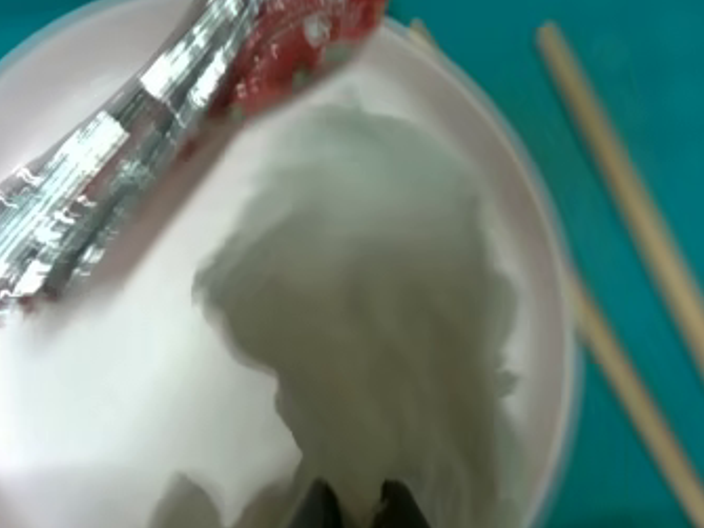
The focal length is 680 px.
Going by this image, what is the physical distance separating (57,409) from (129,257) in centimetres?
4.4

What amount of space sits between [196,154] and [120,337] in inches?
2.06

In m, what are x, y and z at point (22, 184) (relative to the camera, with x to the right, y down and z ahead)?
(-0.082, -0.020, 0.169)

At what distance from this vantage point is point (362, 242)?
16.0 centimetres

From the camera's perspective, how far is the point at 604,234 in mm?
168

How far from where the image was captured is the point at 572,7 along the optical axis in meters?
0.17

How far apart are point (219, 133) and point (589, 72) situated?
0.304 feet

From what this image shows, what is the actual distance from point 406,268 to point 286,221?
0.03 metres

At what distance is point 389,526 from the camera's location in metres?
0.08

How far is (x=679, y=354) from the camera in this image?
0.17m

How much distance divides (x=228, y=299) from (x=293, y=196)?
3.0 cm

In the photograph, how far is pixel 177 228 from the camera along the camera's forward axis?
6.83 inches

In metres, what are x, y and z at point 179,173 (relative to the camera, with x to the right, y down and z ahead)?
(-0.042, -0.022, 0.168)

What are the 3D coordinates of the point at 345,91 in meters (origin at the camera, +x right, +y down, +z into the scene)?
(-0.001, -0.041, 0.163)

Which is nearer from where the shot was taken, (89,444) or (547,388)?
(547,388)

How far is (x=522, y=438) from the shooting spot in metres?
0.15

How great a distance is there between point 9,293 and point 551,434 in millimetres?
137

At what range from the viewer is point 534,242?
0.15 m

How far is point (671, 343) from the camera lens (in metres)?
0.17

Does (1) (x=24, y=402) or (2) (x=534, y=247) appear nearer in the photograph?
(2) (x=534, y=247)
